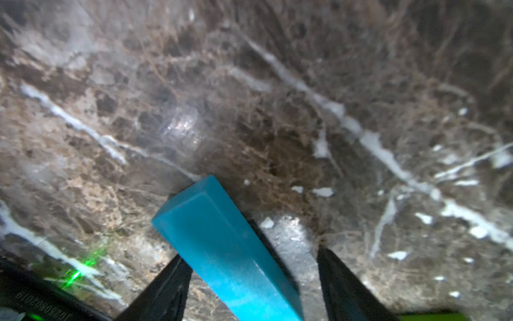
claw tip to the light blue block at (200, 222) distance = 40 millimeters
